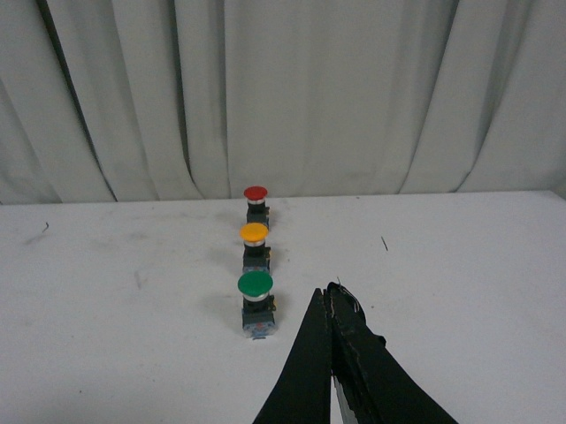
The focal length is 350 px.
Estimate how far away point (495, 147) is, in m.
0.63
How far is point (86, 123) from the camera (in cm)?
60.7
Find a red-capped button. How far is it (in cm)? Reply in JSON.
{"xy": [254, 193], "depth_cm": 56.4}
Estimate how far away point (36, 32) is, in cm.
51.3
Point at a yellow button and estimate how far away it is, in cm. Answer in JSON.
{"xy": [254, 231], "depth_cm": 46.5}
